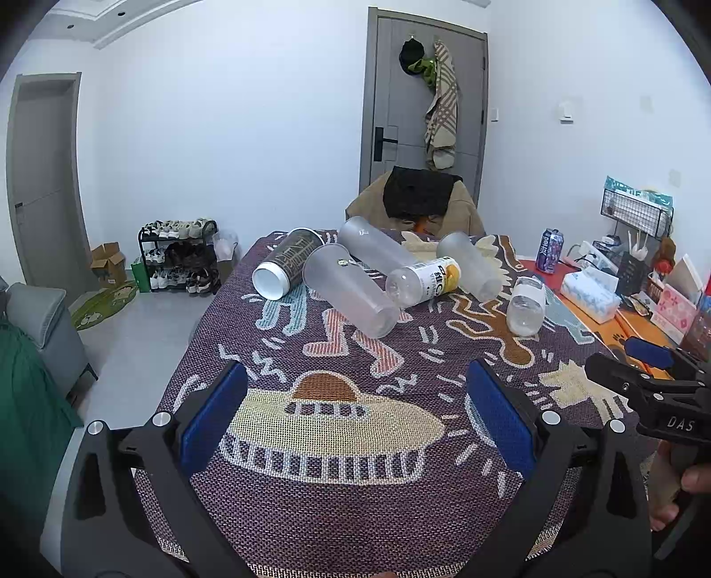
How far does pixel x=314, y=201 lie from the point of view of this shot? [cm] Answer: 180.2
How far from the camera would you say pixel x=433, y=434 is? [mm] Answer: 231
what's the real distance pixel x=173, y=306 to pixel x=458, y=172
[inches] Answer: 89.1
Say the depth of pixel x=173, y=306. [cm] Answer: 164.9
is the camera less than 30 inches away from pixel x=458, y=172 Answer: no
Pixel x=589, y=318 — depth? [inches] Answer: 16.6
